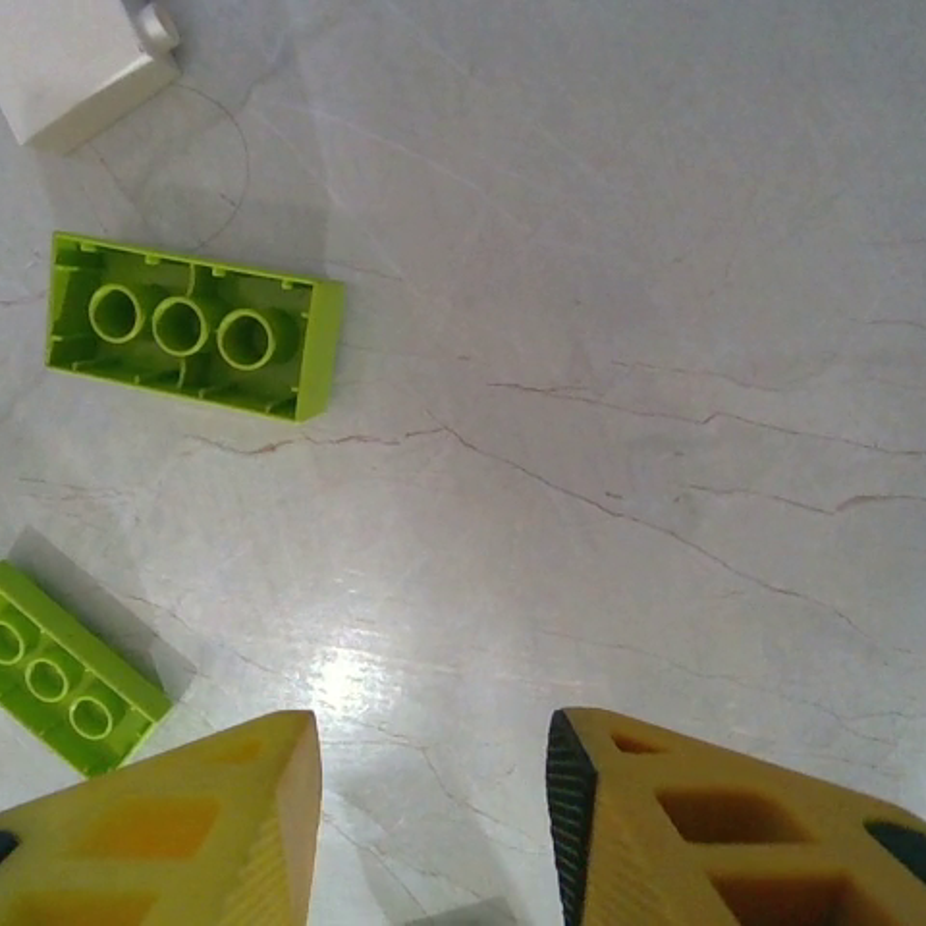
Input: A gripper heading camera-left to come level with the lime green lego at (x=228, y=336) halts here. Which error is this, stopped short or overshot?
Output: stopped short
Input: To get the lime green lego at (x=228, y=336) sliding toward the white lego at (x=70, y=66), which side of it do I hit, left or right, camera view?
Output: right
